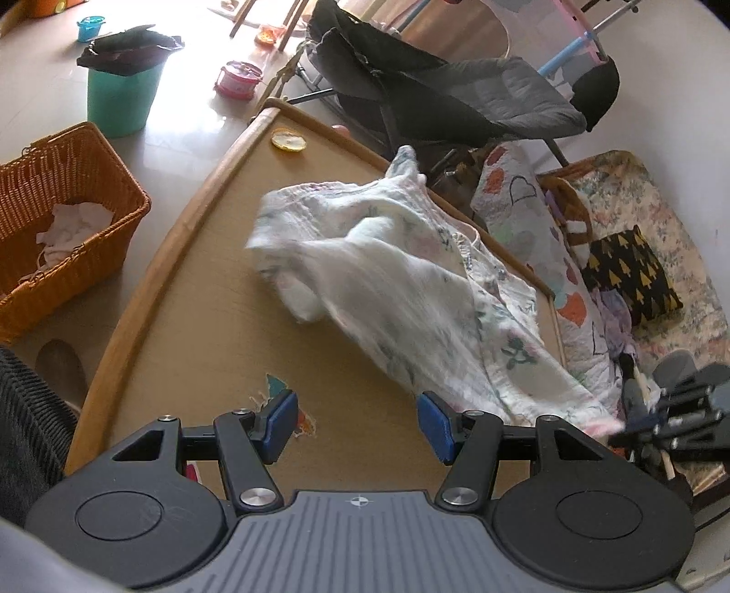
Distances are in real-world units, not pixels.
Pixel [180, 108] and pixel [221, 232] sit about 99.4 cm from each other.
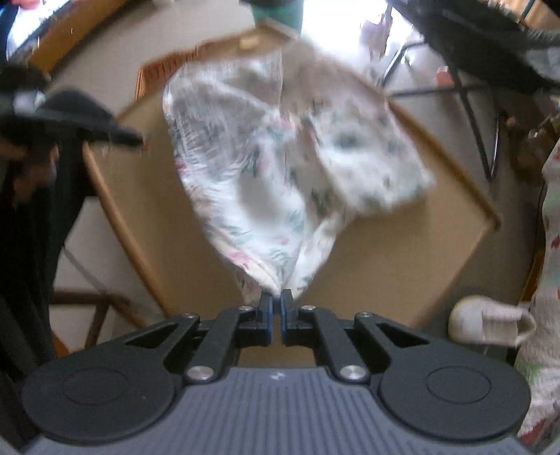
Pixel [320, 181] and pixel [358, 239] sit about 7.0 cm from each other.
